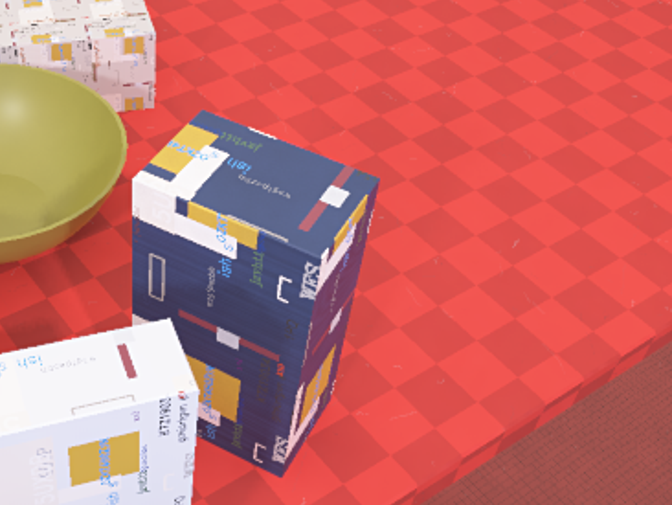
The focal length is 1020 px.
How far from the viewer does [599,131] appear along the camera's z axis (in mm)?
831

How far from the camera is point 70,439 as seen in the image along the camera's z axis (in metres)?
0.36

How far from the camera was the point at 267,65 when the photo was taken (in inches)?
33.06

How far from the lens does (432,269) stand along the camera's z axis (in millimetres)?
692

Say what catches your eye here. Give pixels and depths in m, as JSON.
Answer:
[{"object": "box", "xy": [54, 28], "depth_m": 0.720}]
